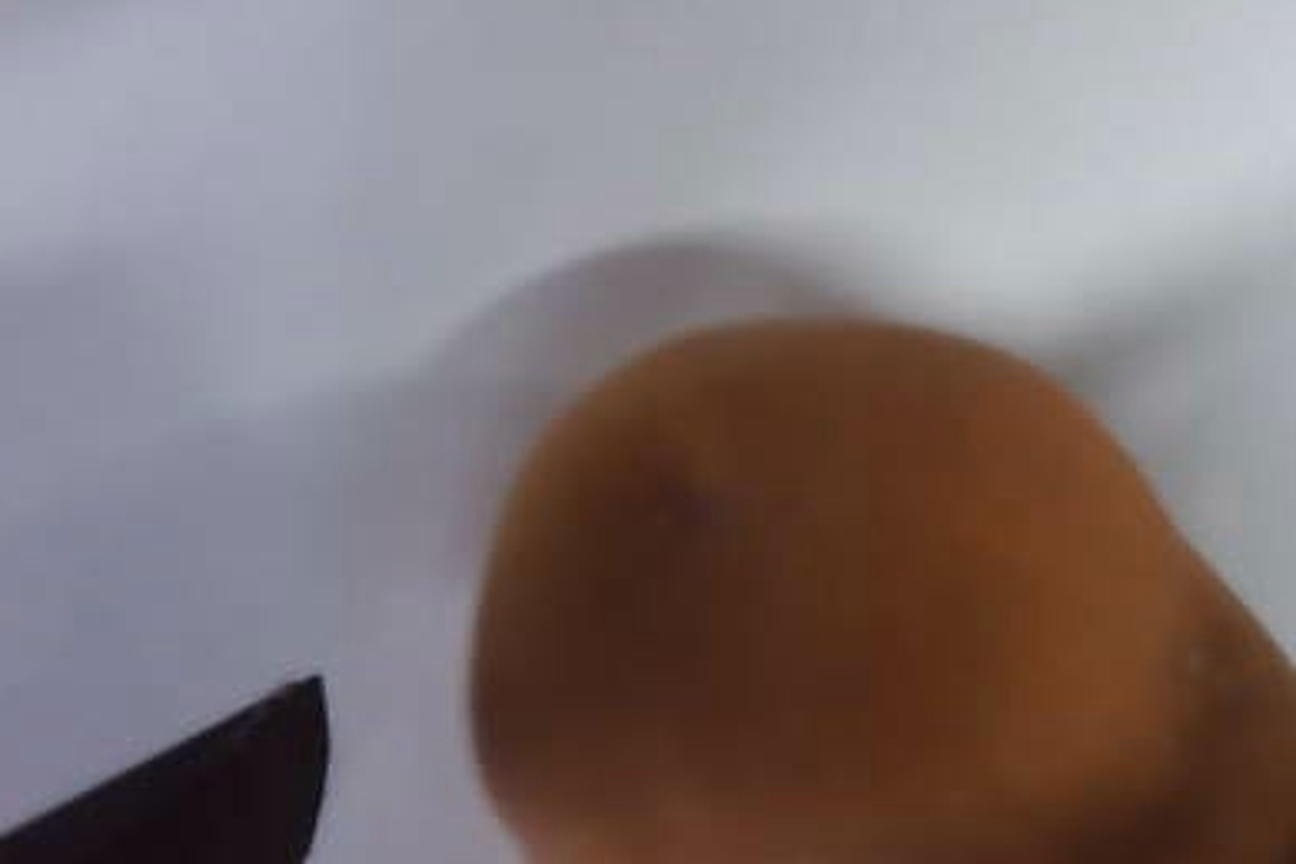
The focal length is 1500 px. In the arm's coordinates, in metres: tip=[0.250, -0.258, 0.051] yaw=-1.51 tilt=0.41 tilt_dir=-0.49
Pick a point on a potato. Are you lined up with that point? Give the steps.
Potato: pixel (902, 769)
Where the gripper would land: (841, 726)
Error right in the picture ≈ -0.003 m
Error up in the picture ≈ 0.004 m
Picture right, in the arm's axes = (cos(yaw), sin(yaw)) = (cos(-1.51), sin(-1.51)) = (0.061, -0.998)
Picture up, in the arm's axes = (-sin(yaw), cos(yaw)) = (0.998, 0.061)
Move = error right · picture right + error up · picture up = -0.003 · (0.061, -0.998) + 0.004 · (0.998, 0.061) = (0.004, 0.003) m
New position = tip + move = (0.250, -0.258) + (0.004, 0.003) = (0.254, -0.255) m
Length of the move = √(0.004² + 0.003²) = 0.005 m
Lined up (within 0.02 m)? 0.005 < 0.02, so yes
